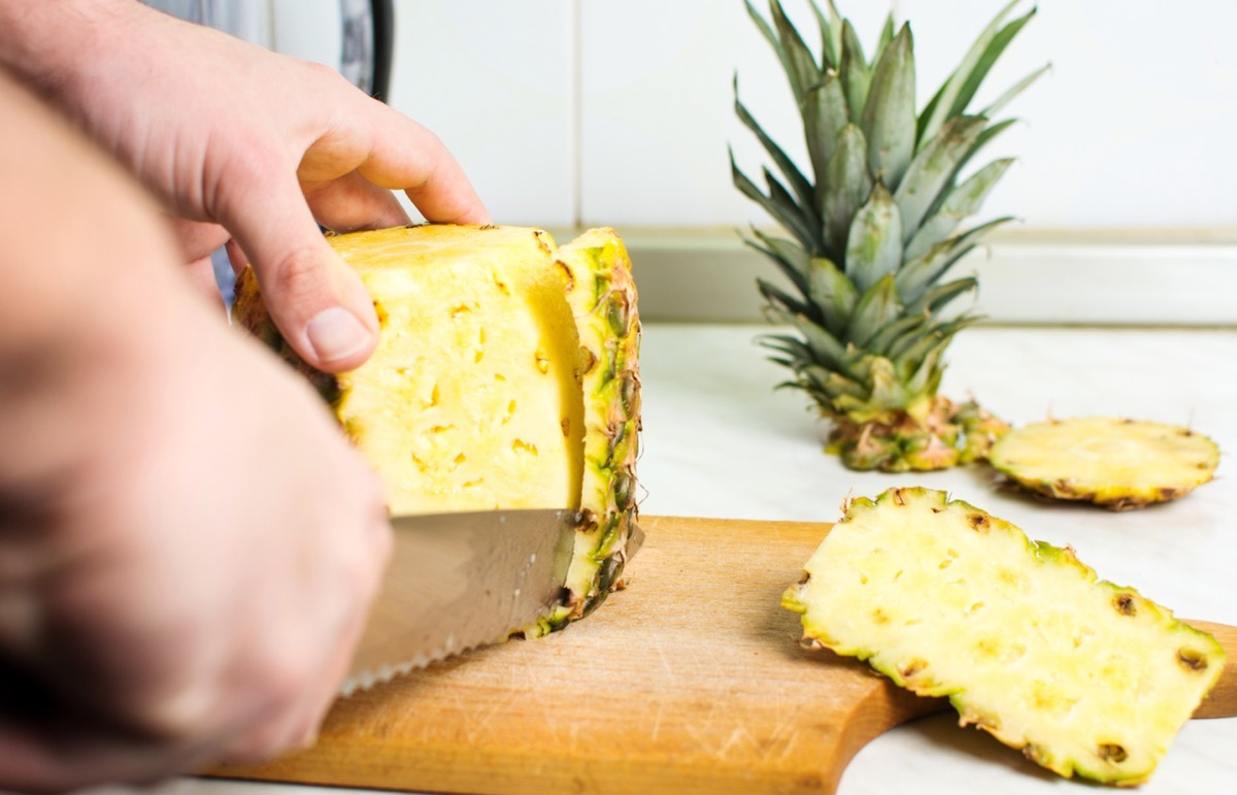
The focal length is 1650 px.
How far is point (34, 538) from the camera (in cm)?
28.0
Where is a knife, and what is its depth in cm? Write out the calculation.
Location: (462, 586)
Edge pixels: (340, 688), (575, 514)
Apparent span = √((575 − 340)² + (688 − 514)²) = 292 px
Real span ≈ 8.2 cm
Depth = focal length × real span ÷ apparent span = 1650 × 8.2 ÷ 292 = 46.3 cm
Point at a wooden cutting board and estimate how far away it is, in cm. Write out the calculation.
Location: (627, 690)
Edge pixels: (211, 774), (934, 700)
Apparent span = √((934 − 211)² + (774 − 700)²) = 727 px
Real span ≈ 20.3 cm
Depth = focal length × real span ÷ apparent span = 1650 × 20.3 ÷ 727 = 46.1 cm
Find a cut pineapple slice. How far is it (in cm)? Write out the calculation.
Location: (1004, 633)
Edge pixels: (818, 548), (1187, 719)
Apparent span = √((1187 − 818)² + (719 − 548)²) = 407 px
Real span ≈ 11.5 cm
Depth = focal length × real span ÷ apparent span = 1650 × 11.5 ÷ 407 = 46.6 cm
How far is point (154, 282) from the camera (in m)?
0.281
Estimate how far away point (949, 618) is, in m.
0.473
